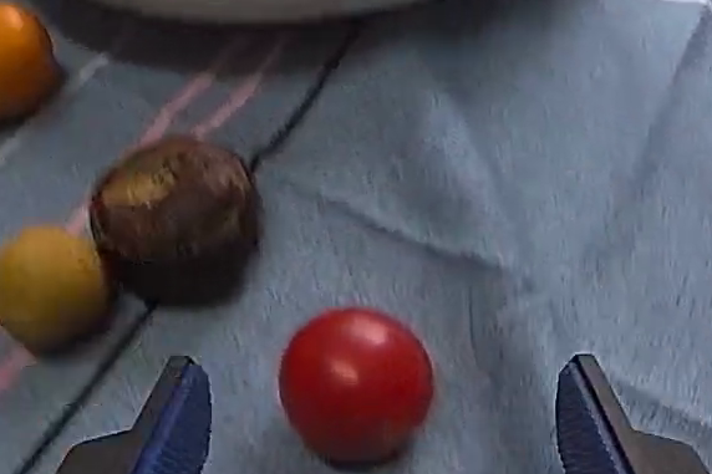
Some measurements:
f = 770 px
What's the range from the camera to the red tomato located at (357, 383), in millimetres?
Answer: 135 millimetres, roughly.
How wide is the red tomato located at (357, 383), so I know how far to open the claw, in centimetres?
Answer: About 2.9 centimetres across.
